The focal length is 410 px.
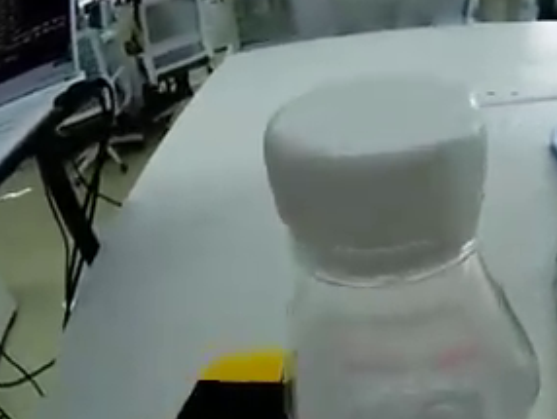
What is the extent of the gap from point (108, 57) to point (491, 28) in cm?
255.8

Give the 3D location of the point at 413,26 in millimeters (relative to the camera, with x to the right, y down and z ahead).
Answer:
(401, -586, 1172)

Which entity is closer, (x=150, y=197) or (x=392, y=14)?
(x=150, y=197)

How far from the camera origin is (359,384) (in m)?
0.066

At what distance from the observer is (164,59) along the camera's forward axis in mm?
2553

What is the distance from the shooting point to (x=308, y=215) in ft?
0.175

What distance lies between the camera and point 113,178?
8.662ft

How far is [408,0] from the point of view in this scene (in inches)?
45.28

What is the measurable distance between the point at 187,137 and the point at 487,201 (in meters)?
0.421

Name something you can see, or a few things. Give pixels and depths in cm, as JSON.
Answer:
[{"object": "bottle", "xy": [392, 338], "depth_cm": 6.0}]

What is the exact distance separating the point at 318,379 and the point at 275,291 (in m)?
0.217

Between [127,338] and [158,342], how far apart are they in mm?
30

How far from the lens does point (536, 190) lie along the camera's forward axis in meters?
0.301

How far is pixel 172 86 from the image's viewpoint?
116.83 inches

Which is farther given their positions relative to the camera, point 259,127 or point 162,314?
point 259,127

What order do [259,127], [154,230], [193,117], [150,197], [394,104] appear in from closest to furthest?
1. [394,104]
2. [154,230]
3. [150,197]
4. [259,127]
5. [193,117]

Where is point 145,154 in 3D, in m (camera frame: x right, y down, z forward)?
(-0.967, -0.344, 2.795)

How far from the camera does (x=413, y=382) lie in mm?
62
